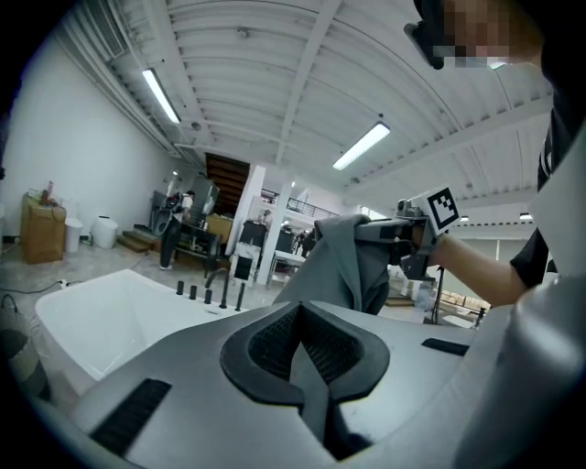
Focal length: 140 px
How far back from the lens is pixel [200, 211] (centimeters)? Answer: 281.4 cm.
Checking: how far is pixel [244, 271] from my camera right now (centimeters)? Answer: Around 243.5 cm.
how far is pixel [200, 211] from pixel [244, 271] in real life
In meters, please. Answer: About 1.807 m.
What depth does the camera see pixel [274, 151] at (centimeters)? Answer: Close to 279.5 cm.
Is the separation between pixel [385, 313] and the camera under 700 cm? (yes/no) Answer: Yes
